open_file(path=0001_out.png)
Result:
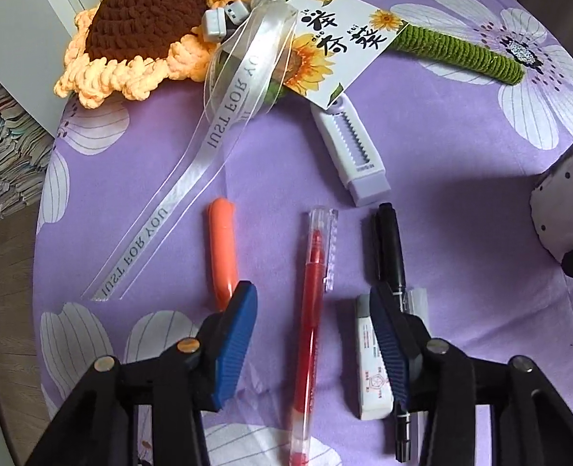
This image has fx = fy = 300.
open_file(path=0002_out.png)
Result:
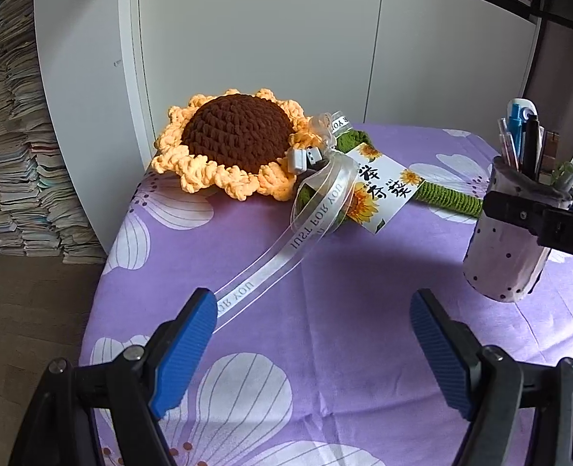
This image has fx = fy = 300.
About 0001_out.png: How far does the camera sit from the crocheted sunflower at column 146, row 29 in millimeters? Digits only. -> 166
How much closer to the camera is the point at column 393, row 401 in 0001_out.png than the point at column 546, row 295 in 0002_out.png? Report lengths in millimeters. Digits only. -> 93
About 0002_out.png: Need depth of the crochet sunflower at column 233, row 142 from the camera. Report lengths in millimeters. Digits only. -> 291
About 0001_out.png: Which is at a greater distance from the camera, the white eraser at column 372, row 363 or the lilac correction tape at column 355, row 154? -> lilac correction tape
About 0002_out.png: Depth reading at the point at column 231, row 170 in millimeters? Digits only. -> 288
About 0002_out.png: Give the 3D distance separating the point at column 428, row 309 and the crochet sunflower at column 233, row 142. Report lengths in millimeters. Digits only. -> 253
